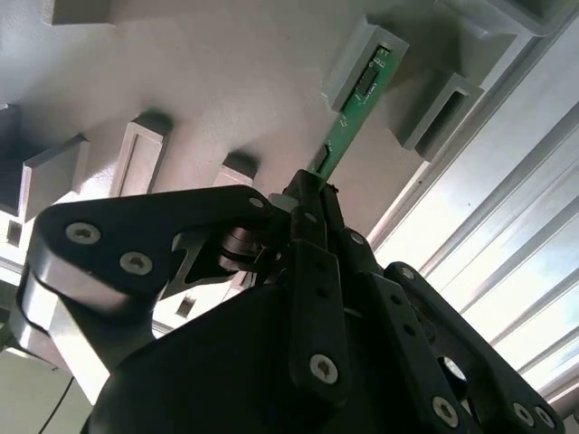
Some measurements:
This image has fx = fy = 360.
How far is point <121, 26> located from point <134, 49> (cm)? Around 1.0 centimeters.
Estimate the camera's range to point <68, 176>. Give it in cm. Roughly 18.5 centimeters.
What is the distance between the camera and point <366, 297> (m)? Its depth is about 0.098 meters.
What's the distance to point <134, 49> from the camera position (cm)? Around 16.1 centimeters.
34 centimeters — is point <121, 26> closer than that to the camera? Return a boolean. True
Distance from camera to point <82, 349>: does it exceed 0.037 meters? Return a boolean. True
